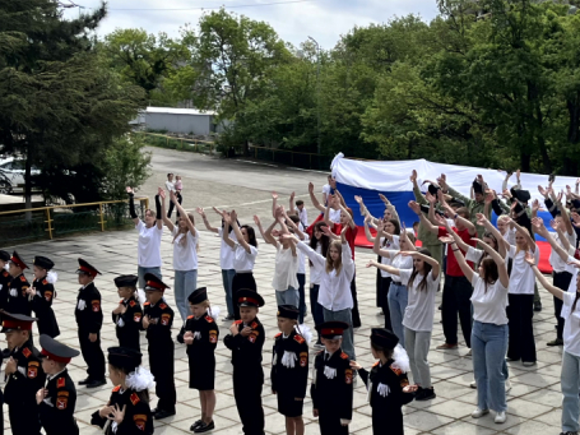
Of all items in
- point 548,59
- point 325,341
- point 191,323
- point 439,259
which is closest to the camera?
point 325,341

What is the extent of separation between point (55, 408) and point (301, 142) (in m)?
45.1

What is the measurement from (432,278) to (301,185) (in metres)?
30.5

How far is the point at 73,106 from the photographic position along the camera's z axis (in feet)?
78.5

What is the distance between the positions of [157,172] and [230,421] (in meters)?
35.7

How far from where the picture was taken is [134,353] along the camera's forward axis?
670cm

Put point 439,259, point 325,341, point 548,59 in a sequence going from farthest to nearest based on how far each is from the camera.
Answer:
point 548,59
point 439,259
point 325,341

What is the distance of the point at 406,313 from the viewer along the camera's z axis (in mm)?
9889

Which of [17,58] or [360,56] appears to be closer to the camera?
[17,58]

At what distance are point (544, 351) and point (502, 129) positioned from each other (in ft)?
74.0

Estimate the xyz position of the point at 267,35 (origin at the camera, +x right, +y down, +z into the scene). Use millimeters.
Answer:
(-1610, -13761, 69002)

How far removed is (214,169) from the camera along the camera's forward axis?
4786 centimetres

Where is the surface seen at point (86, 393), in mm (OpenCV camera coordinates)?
(-2441, 2133, 10977)

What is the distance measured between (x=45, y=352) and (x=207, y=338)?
224 cm

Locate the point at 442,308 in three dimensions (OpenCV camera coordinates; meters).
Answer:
(2.16, 1.28, 12.35)

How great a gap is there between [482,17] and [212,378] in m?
37.2

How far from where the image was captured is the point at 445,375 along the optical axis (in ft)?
36.4

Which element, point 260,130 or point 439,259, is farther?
point 260,130

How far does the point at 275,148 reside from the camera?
53.0m

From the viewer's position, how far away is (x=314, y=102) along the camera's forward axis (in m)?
51.6

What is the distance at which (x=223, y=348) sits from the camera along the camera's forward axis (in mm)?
12888

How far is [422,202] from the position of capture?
43.9ft

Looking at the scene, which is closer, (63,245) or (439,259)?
(439,259)
